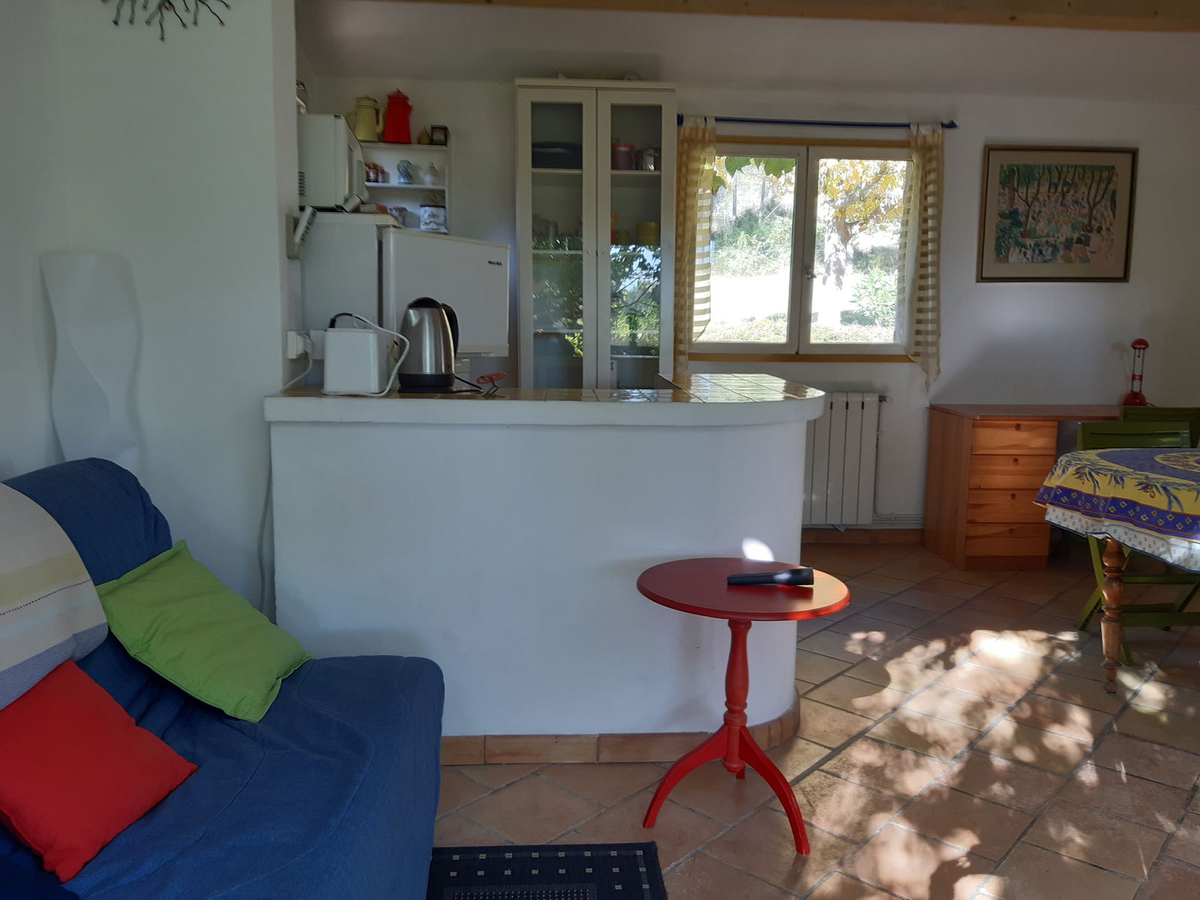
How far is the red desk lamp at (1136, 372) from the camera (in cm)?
470.4
